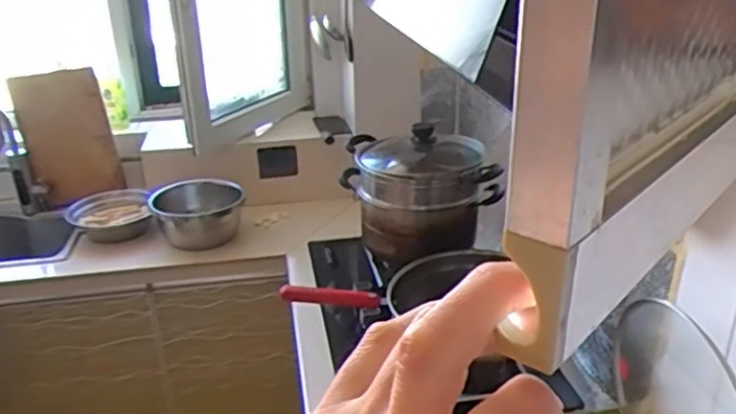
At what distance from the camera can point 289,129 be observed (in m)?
2.125

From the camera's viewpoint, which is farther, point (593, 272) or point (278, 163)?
point (278, 163)

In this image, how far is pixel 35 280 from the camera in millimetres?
1703

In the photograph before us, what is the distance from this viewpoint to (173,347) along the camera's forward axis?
1868 mm

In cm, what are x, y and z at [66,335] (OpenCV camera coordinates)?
(-81.6, 34.9, 178.7)

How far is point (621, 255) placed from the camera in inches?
7.52

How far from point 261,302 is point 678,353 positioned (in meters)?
1.138

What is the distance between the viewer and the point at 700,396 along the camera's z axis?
0.963 meters

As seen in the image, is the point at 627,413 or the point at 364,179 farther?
the point at 364,179

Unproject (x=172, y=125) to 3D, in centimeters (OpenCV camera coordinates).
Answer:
(-63.8, -26.7, 214.9)

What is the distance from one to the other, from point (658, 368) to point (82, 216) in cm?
150.1

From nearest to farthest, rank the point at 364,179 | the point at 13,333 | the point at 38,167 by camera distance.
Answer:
the point at 364,179
the point at 13,333
the point at 38,167

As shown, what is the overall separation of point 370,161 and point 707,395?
835 mm

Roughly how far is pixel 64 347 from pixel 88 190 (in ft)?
1.601

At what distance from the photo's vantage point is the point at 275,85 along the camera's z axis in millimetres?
2149

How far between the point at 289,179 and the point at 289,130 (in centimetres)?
18.5

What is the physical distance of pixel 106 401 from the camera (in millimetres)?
1917

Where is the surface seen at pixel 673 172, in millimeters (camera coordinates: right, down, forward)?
(96, -11, 208)

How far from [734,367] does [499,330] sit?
868 millimetres

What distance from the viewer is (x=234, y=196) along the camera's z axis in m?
1.822

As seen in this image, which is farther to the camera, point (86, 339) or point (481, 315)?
point (86, 339)

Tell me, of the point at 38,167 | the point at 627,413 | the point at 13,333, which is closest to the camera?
the point at 627,413

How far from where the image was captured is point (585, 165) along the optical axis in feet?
0.503
